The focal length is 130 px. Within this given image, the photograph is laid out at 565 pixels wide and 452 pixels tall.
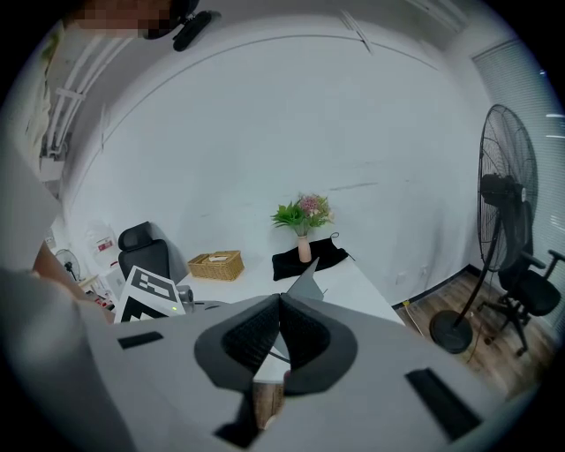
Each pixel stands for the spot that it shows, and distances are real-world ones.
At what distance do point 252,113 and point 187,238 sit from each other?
81.7 cm

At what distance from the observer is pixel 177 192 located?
0.670m

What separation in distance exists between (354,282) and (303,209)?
336 mm

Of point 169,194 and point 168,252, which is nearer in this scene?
point 169,194

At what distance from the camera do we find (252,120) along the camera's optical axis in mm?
560

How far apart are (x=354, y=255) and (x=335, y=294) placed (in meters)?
0.432

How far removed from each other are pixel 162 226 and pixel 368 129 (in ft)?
4.560

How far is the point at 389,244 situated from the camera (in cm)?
70.4

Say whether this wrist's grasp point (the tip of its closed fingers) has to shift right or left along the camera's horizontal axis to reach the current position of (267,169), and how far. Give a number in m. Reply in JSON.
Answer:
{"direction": "left", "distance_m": 0.059}

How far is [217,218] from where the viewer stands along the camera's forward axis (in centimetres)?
70.3

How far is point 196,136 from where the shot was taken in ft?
1.907

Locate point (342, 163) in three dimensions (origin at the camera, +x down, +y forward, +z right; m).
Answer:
(-0.330, 0.604, 0.308)

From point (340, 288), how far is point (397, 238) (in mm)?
627

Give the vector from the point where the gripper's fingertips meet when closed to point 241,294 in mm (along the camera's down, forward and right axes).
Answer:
(204, 373, -149)

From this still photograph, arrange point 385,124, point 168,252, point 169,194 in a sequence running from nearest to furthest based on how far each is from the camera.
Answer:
point 385,124 → point 169,194 → point 168,252

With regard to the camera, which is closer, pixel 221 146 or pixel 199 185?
pixel 221 146

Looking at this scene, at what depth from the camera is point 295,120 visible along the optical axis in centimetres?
55.5

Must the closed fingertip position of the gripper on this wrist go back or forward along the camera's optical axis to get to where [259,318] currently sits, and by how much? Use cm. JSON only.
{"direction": "back", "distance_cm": 3.5}

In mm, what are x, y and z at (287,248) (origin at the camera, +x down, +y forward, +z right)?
(111, 736, 34)

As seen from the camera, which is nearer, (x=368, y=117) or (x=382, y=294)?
(x=368, y=117)

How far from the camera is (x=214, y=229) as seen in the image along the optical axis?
0.720 m

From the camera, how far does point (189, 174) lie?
0.641 m

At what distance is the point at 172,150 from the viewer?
60.1cm

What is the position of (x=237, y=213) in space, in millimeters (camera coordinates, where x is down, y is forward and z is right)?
(-83, 692, -232)

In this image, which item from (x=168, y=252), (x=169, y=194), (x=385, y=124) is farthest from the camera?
(x=168, y=252)

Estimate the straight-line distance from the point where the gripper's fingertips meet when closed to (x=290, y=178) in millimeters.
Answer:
612

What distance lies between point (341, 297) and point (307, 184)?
52.0 centimetres
